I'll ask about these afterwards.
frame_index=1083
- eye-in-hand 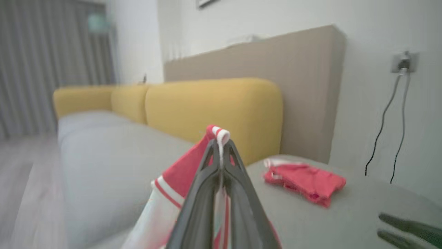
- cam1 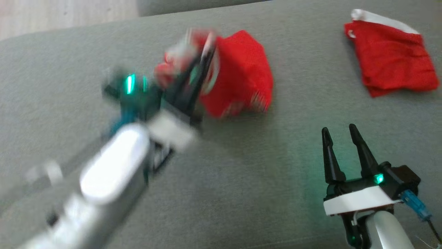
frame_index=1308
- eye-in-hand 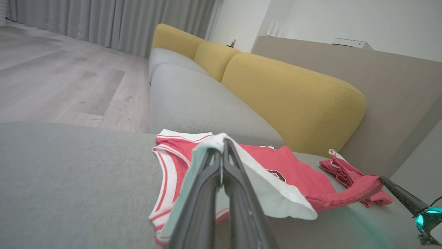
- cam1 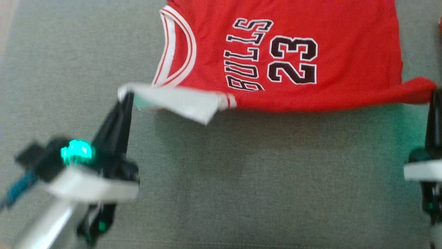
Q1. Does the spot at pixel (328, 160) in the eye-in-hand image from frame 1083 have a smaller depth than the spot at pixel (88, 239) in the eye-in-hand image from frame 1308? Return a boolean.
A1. false

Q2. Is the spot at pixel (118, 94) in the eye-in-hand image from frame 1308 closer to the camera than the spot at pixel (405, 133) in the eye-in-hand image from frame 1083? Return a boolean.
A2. false

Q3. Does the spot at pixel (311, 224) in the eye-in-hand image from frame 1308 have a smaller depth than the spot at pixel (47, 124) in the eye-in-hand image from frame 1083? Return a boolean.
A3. true

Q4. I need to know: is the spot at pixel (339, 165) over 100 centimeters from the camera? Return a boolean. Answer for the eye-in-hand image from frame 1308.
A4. false

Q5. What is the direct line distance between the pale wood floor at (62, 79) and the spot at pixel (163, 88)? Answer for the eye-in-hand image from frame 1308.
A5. 100.6 centimeters

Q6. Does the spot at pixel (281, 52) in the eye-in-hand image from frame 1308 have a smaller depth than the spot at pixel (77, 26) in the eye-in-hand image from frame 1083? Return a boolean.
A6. true

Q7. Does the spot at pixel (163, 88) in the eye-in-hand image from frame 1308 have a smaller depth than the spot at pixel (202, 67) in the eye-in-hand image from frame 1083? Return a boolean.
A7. true

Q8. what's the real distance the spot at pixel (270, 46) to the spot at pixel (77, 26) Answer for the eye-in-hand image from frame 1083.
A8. 329.1 centimeters

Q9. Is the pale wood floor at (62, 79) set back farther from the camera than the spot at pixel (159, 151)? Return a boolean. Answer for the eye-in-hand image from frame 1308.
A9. true

